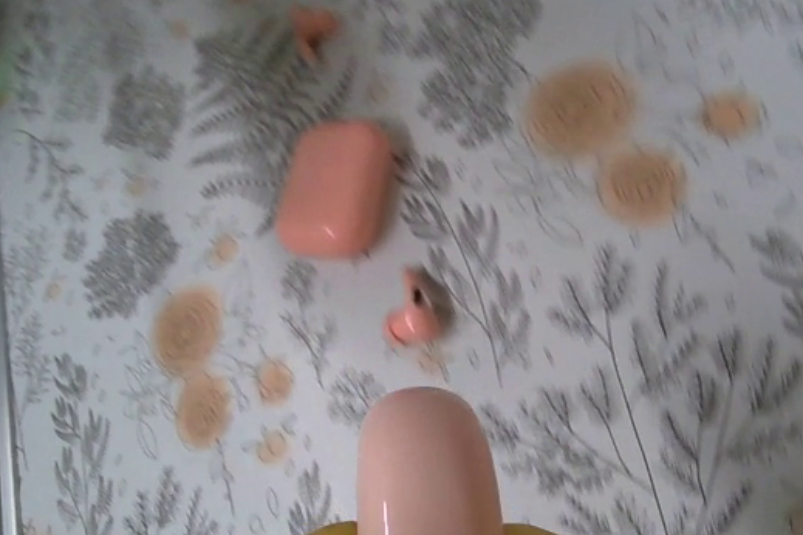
- Can you estimate how wide the coral charging case at [331, 207] actually is? [centimeters] Digits only.
= 4.2
- I need the actual distance from the coral charging case at [331, 207] to the floral cloth at [655, 200], not the on-screen one. [centimeters] Digits only.
= 12.0
